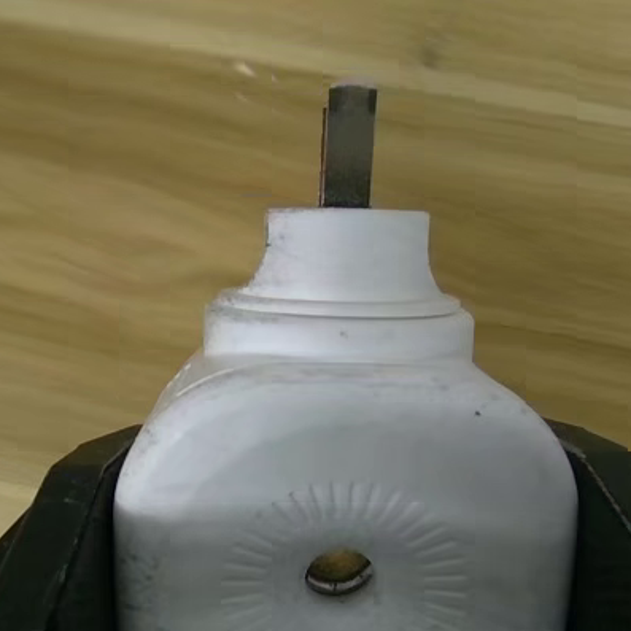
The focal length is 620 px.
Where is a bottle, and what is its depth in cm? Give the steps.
Location: (344, 514)
Endpoints: (147, 421), (542, 421)
Size in pixels = 542 - 147 = 395 px
True size ≈ 4.7 cm
Depth = focal length · true size / size in pixels = 620 · 4.7 / 395 = 7.4 cm
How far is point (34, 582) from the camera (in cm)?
6.1
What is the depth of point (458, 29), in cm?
16.2
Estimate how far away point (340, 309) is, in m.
0.08
